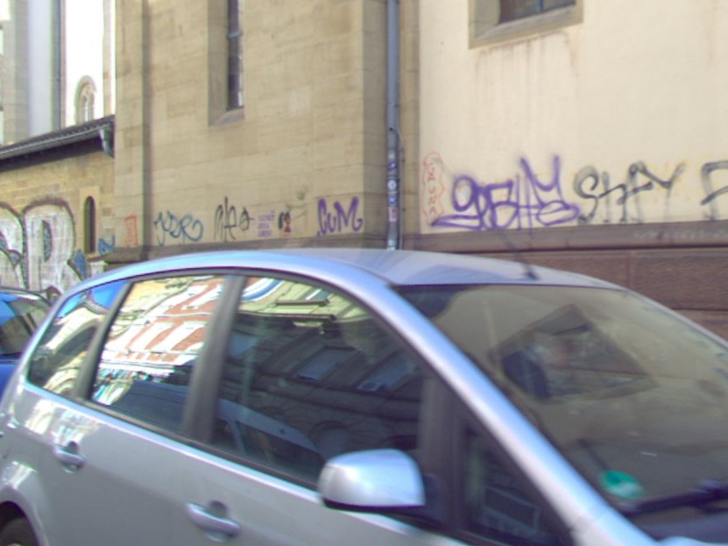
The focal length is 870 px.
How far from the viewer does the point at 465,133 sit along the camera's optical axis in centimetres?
836

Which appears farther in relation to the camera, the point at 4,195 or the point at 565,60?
the point at 4,195

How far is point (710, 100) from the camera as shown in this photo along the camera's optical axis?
252 inches

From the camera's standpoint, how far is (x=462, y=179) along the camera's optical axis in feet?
27.6

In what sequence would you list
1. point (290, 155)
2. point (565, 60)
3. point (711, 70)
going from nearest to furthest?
point (711, 70) < point (565, 60) < point (290, 155)

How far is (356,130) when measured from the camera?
8830 millimetres

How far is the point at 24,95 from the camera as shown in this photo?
32368 millimetres

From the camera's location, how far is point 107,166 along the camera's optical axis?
45.4 feet

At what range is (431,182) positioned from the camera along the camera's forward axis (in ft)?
28.6

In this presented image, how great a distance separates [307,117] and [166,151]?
10.0 ft

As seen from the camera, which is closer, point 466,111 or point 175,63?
point 466,111

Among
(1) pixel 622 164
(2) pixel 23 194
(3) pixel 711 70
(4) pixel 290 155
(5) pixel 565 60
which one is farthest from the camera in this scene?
(2) pixel 23 194

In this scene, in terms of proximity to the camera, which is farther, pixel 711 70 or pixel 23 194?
pixel 23 194

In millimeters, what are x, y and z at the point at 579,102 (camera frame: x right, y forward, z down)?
(1855, 7309, -1426)

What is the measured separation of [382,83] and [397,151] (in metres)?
0.68

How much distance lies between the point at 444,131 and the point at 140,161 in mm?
5261

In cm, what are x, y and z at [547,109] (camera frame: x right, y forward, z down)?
(164, 762, -142)

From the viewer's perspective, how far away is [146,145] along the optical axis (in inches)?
482

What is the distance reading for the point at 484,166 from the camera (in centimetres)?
819

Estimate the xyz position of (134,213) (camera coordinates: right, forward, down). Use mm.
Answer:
(-3013, 12340, -785)

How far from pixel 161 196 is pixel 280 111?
9.19 ft

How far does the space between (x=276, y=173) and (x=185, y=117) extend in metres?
2.13

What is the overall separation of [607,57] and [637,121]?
63 centimetres
